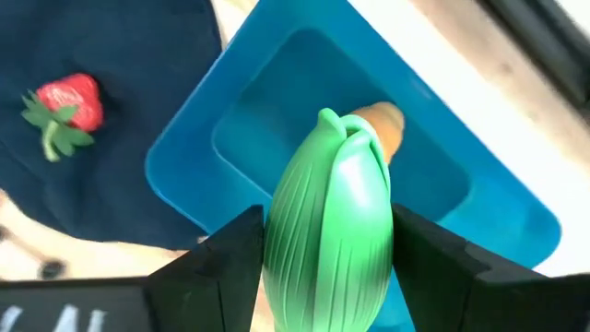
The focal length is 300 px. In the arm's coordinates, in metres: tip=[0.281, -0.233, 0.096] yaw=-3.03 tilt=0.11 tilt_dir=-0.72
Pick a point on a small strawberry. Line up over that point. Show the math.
Small strawberry: at (60, 105)
Spot straight below the gripper: (328, 217)
Offset right in the image ≈ -0.150 m
Offset up in the image ≈ 0.036 m
Image right, in the arm's axes = (cos(yaw), sin(yaw)) = (cos(-3.03), sin(-3.03)) = (-0.994, -0.111)
Image up, in the arm's axes = (-sin(yaw), cos(yaw)) = (0.111, -0.994)
Move = offset right · image right + offset up · image up = -0.150 · (-0.994, -0.111) + 0.036 · (0.111, -0.994) = (0.153, -0.019) m
New position = tip + move = (0.281, -0.233) + (0.153, -0.019) = (0.434, -0.252) m
Length of the move = √(0.153² + (-0.019)²) = 0.154 m
Lined up before the move (within 0.02 m)? 0.154 ≥ 0.02, so no
